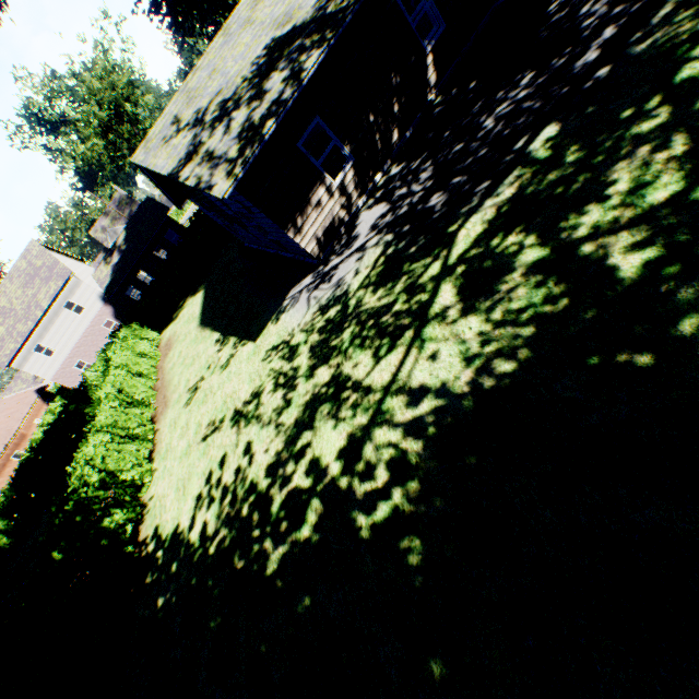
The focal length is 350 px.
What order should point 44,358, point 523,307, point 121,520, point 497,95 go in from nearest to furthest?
point 523,307 → point 497,95 → point 121,520 → point 44,358

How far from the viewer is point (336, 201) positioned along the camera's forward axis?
10.8m

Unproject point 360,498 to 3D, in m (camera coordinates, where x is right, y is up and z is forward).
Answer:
(0.19, -2.44, 5.73)

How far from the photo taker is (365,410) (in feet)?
21.9

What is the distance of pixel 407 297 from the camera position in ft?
24.3

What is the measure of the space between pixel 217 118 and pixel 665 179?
10.3 meters

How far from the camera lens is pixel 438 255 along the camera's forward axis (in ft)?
24.2

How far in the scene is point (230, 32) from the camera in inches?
461

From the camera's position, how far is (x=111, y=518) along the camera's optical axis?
418 inches

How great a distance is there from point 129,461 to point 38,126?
350 feet

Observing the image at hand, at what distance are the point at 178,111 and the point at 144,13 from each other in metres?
20.7

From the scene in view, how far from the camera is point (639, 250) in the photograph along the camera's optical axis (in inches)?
179

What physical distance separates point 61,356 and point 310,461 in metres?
39.1

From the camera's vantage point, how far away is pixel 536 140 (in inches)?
274

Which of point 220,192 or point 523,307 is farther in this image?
point 220,192

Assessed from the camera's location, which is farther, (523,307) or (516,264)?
(516,264)

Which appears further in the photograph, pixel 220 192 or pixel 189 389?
pixel 189 389

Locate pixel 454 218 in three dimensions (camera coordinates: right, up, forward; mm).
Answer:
(2289, 2834, 7590)

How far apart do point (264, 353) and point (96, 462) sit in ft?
21.7

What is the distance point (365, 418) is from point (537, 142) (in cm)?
640

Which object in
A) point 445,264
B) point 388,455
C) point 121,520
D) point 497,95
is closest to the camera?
point 388,455

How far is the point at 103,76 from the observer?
39.3 metres

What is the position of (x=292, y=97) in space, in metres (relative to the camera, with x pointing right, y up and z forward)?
(-1.35, 5.94, 8.24)
